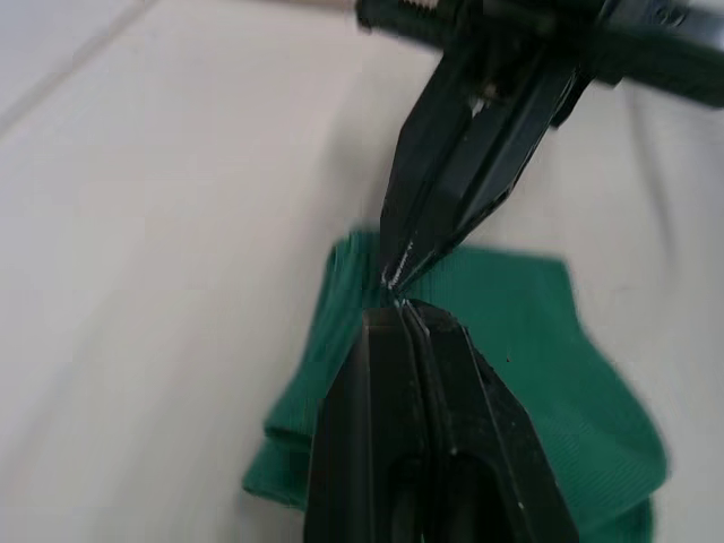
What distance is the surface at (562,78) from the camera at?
Roughly 112 mm.

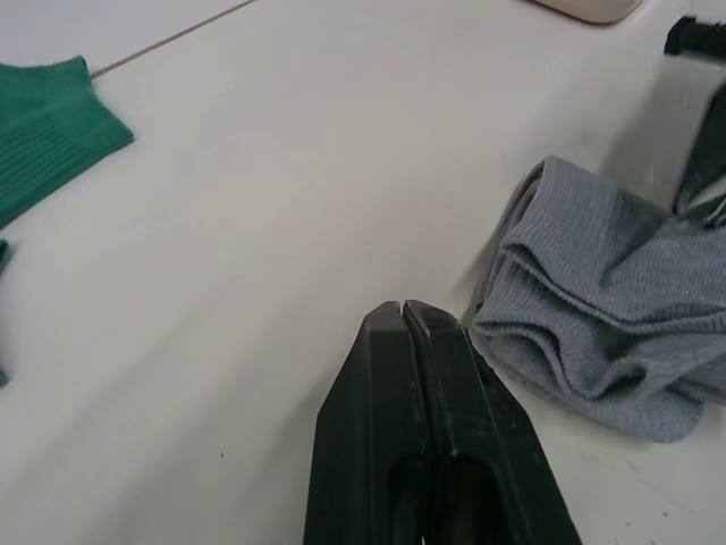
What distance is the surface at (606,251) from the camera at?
Roughly 163 mm.

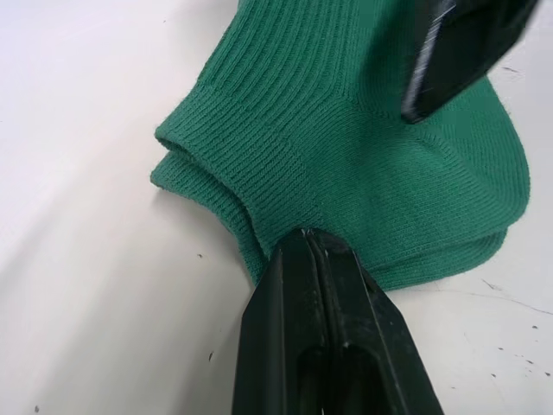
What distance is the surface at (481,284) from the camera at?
Roughly 104 mm.

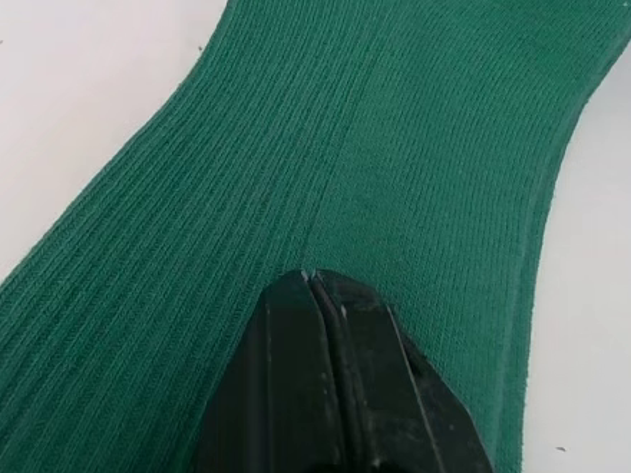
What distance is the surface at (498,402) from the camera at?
Roughly 97 mm.

